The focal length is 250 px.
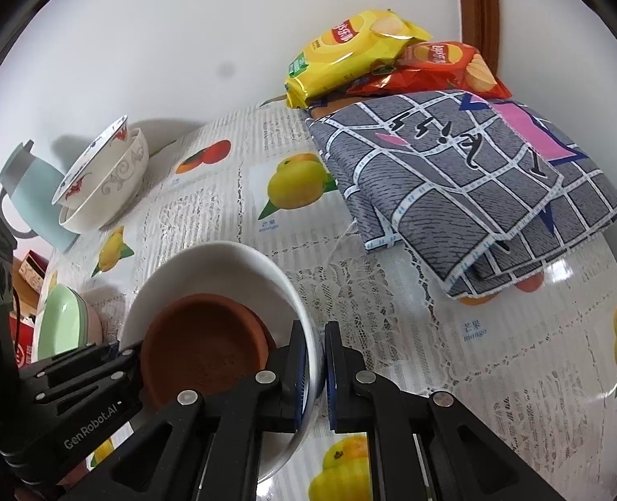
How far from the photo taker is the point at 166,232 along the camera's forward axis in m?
0.23

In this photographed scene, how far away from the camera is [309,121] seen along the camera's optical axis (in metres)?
0.27

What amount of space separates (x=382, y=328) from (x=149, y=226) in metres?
0.26

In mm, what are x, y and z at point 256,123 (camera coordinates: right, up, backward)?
(-72, 175, -309)

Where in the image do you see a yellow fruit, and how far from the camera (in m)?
(298, 182), 0.217 m

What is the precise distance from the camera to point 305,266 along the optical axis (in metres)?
0.17

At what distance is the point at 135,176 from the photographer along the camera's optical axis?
0.27 metres

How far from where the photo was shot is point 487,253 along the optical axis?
121 millimetres

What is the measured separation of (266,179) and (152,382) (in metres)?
0.19

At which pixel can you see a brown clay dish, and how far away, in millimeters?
(204, 345), 115 millimeters

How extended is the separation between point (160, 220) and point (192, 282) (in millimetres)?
157

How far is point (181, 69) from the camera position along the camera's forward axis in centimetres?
28.3

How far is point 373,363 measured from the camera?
13.1 centimetres

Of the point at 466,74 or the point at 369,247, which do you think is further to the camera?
the point at 466,74

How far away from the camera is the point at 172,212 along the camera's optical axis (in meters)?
0.24

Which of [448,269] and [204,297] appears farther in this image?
[204,297]

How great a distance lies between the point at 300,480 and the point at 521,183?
25.1 cm

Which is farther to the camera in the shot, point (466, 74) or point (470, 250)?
point (466, 74)

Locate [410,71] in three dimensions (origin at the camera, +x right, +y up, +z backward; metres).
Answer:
(0.114, 0.207, -0.216)
